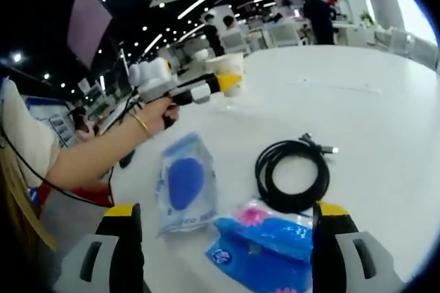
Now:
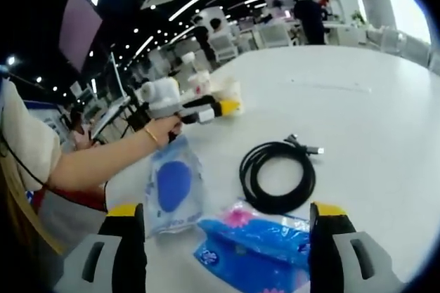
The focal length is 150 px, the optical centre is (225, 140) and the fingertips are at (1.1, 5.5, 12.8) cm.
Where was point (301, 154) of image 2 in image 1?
[315, 153]
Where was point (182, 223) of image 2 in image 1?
[194, 222]
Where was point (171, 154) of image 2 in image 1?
[182, 151]
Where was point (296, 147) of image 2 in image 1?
[311, 146]
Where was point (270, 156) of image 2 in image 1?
[285, 154]
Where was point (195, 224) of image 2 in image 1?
[208, 222]
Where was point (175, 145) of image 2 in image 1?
[186, 142]
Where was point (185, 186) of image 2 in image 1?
[198, 184]
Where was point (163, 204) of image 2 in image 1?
[174, 201]
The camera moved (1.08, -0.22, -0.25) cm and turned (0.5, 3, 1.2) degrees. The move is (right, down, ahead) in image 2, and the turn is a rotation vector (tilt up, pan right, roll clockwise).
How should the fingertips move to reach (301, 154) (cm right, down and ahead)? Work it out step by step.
Match in image 1: (315, 153)
Lens distortion: too large to triangulate
Depth by eye: about 19.4 cm
Right of the camera: about 10.9 cm
Down from the camera: about 2.1 cm
From the fingertips = (right, down, depth) - fingertips = (10.9, 2.1, 19.4) - (1.1, 5.5, 12.8) = (9.8, -3.4, 6.6) cm
Would closing now pinch that exact spot? no
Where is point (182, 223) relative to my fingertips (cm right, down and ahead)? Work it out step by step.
Match in image 1: (194, 222)
Lens distortion: too large to triangulate
Depth by eye: about 17.5 cm
Right of the camera: about -5.9 cm
Down from the camera: about 11.4 cm
From the fingertips = (right, down, depth) - fingertips = (-5.9, 11.4, 17.5) - (1.1, 5.5, 12.8) = (-7.0, 5.9, 4.7) cm
Would closing now pinch that exact spot? no
